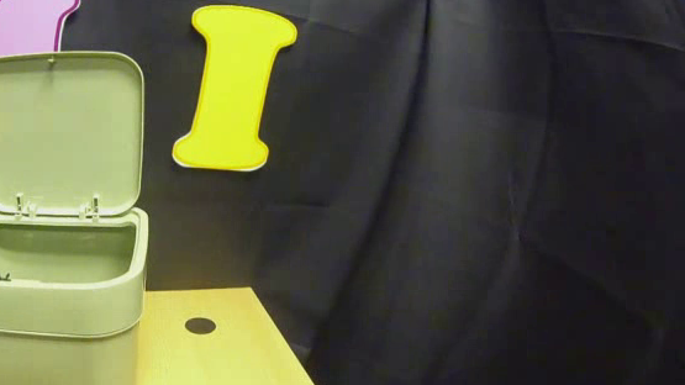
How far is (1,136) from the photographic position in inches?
11.44

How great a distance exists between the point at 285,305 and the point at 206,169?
397mm

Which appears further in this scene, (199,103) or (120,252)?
(199,103)

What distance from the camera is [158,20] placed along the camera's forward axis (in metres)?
0.468

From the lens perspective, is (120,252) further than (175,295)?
No

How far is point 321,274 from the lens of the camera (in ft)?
2.643

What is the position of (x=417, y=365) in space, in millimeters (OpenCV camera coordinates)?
(187, 381, 741)

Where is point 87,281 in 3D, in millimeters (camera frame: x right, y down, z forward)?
(-301, 122, 389)

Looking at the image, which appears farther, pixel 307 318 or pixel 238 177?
pixel 307 318

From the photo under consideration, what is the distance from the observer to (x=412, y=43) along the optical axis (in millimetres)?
680

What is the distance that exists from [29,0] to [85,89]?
0.245 metres

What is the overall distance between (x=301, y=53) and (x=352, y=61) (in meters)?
0.094

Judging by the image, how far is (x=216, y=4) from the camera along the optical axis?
49.8 centimetres

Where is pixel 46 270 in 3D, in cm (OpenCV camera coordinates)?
(-34.2, 10.4, 35.9)

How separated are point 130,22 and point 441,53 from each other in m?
0.518

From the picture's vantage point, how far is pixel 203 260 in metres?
0.684

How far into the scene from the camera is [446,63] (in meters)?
0.670

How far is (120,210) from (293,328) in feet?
1.983

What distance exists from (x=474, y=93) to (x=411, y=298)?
435 millimetres

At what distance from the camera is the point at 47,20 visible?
0.381 meters

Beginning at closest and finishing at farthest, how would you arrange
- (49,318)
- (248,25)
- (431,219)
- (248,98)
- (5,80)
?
(49,318)
(5,80)
(248,25)
(248,98)
(431,219)

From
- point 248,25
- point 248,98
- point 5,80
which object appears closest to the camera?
point 5,80

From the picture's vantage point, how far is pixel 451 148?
0.688m
